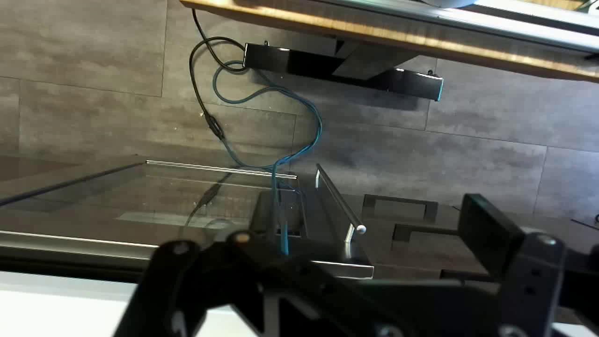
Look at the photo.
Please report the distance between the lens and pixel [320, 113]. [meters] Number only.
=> 1.143
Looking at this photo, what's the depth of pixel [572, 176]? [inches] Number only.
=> 46.9
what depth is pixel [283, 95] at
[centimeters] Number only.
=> 113.5
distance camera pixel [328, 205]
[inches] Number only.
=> 27.9
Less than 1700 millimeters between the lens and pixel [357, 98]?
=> Yes.
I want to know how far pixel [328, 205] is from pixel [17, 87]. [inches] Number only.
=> 43.6
